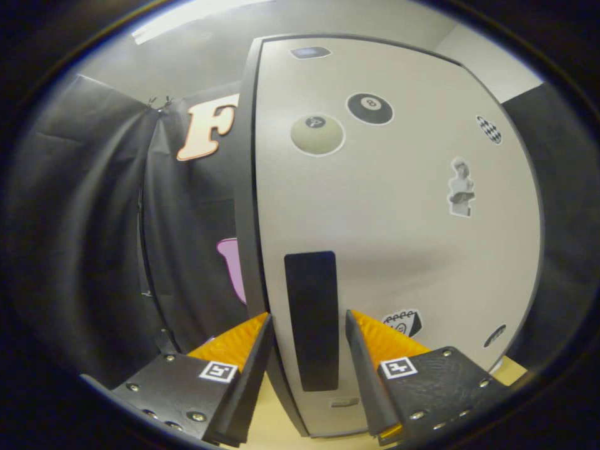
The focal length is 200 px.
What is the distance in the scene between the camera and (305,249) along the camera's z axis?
0.14 meters

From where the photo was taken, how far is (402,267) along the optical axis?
0.14 metres

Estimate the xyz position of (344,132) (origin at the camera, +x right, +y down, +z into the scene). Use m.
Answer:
(0.035, -0.087, 0.149)

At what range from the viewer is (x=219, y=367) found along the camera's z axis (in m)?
0.06

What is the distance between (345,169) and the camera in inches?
5.78

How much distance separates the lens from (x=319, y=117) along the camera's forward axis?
0.15m

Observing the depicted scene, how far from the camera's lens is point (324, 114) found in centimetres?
15.0

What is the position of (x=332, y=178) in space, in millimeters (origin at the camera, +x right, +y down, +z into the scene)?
(23, -40, 146)

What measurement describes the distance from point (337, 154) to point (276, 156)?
0.152ft

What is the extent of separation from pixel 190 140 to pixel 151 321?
82.7 centimetres

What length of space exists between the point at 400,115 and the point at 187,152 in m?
0.71

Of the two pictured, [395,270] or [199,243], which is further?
[199,243]

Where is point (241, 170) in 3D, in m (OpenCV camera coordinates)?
(-0.044, -0.047, 0.145)

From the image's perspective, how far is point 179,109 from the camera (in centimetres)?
64.1

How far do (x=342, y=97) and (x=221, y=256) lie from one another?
0.58 meters

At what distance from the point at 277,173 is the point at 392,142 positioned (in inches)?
4.00

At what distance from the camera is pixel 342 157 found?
14.8 cm

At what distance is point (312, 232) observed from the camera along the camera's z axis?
0.470ft

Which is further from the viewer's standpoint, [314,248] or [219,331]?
[219,331]

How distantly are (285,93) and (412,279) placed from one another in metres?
0.22

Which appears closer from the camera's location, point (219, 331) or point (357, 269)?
point (357, 269)
